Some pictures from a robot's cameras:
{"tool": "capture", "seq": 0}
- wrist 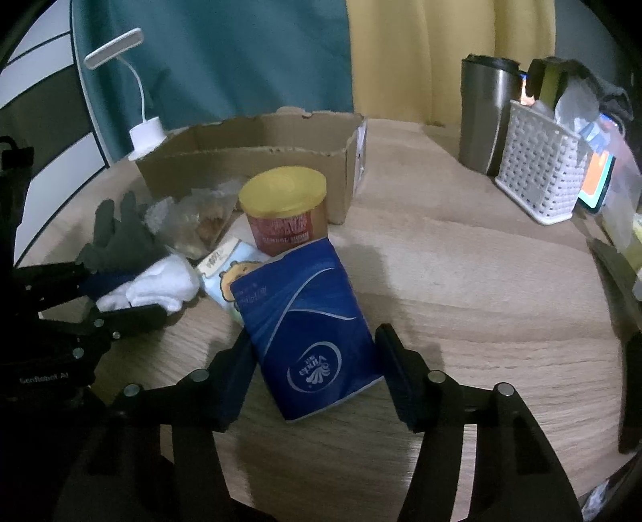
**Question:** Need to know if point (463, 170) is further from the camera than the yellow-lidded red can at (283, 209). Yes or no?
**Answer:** Yes

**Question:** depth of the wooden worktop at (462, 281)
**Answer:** 16.3 centimeters

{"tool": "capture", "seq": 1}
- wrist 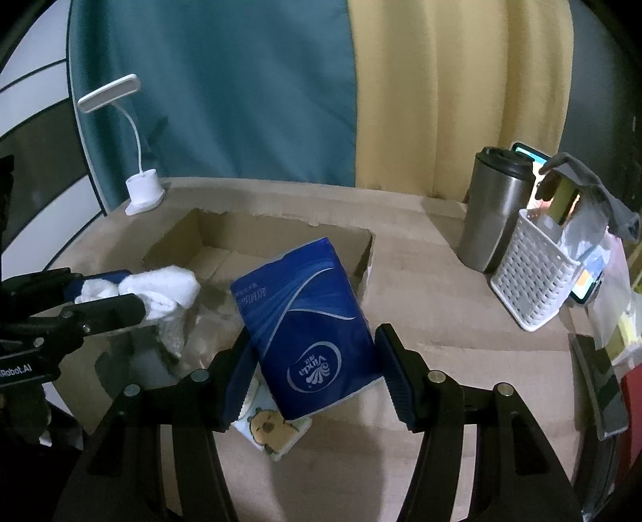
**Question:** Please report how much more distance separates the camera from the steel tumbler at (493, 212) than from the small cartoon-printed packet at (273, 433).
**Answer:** 9.1 centimeters

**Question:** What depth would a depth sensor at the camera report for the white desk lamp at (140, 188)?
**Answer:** 46.7 centimeters

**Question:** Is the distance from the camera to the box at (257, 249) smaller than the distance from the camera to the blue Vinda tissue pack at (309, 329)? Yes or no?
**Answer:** No

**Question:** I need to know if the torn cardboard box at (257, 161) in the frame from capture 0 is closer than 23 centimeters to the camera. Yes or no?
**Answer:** Yes

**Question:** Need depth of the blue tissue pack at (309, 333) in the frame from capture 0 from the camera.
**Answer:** 10.3 centimeters

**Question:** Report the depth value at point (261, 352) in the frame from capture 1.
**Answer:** 10.1 centimeters

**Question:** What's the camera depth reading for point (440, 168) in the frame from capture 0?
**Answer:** 28.7 centimeters

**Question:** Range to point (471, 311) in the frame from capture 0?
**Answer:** 14.6 centimeters

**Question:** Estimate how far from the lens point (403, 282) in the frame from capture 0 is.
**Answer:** 16.9 centimeters

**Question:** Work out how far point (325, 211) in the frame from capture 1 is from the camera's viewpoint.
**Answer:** 43.7 centimeters

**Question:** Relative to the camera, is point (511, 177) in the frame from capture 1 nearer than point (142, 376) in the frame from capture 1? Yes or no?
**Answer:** No

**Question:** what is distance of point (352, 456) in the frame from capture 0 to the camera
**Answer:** 9.6 centimeters

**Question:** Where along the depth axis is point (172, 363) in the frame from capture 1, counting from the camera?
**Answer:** 18.2 centimeters

